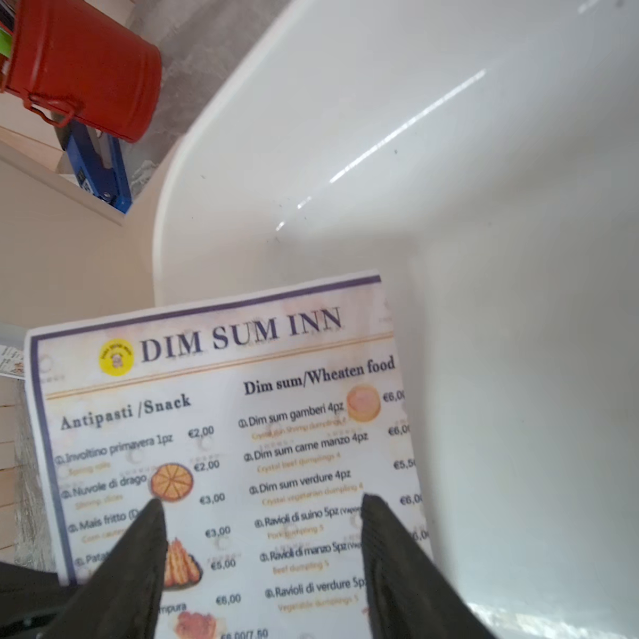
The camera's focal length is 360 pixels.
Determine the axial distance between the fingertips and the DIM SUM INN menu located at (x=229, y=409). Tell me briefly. 5 cm in the pointing direction.
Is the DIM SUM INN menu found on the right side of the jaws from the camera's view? no
